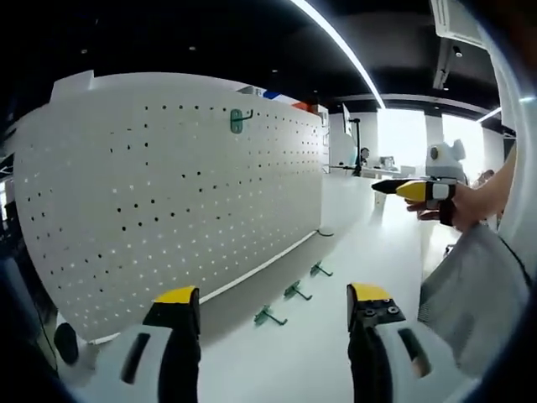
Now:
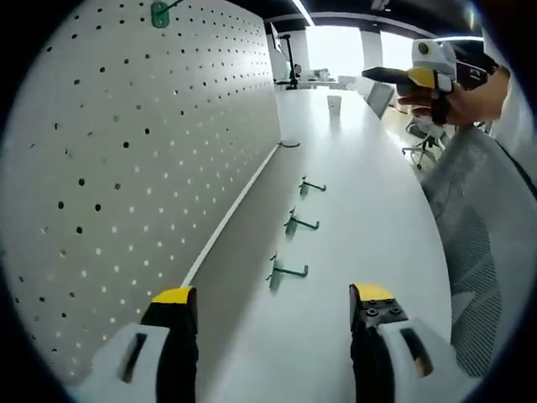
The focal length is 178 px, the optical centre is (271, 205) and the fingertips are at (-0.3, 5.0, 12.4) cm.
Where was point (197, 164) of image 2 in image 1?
[233, 235]
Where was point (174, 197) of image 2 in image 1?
[208, 251]
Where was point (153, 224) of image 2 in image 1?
[188, 261]
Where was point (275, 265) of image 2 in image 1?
[264, 310]
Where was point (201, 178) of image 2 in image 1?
[232, 245]
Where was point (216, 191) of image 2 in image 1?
[240, 257]
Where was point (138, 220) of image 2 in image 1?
[179, 254]
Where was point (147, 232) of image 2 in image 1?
[182, 263]
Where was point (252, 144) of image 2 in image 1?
[288, 227]
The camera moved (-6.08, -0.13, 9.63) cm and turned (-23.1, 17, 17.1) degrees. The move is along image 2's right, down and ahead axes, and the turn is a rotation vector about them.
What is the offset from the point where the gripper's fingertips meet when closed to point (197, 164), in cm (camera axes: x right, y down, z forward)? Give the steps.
Same point in image 1: (233, 235)
Lens distortion: too large to triangulate
Depth: about 20.2 cm
Right of the camera: about -9.1 cm
Down from the camera: about -5.1 cm
From the fingertips = (right, down, depth) - fingertips = (-9.1, -5.1, 20.2) - (-0.3, 5.0, 12.4) = (-8.8, -10.1, 7.8) cm
Is that point where the fingertips would close? no
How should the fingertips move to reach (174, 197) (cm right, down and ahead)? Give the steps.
Same point in image 1: (208, 251)
Lens distortion: too large to triangulate
Depth: about 17.4 cm
Right of the camera: about -10.6 cm
Down from the camera: about -0.8 cm
From the fingertips = (right, down, depth) - fingertips = (-10.6, -0.8, 17.4) - (-0.3, 5.0, 12.4) = (-10.3, -5.8, 5.0) cm
Is that point where the fingertips would close? no
